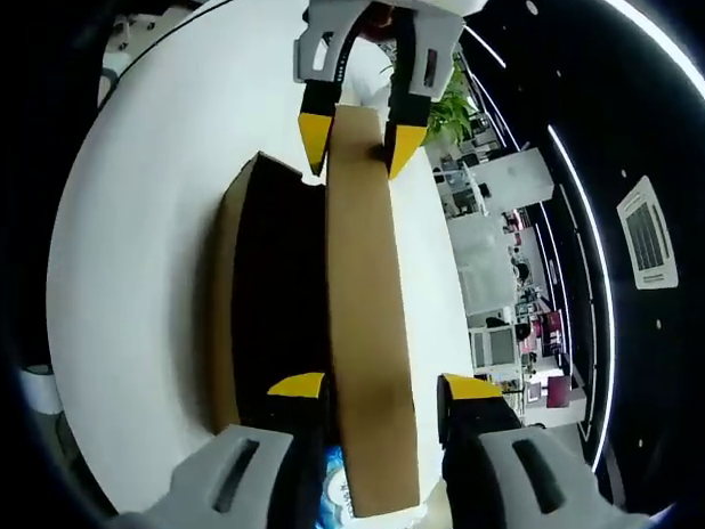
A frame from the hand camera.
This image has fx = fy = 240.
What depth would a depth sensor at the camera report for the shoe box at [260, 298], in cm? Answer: 18.4 centimetres
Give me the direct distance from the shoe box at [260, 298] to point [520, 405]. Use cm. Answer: 368.5 centimetres
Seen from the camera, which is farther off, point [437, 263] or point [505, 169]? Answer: point [505, 169]
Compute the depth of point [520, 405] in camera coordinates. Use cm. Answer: 227.5 centimetres
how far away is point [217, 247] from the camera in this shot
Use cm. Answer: 23.3 centimetres
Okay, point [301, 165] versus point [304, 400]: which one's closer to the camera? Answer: point [304, 400]
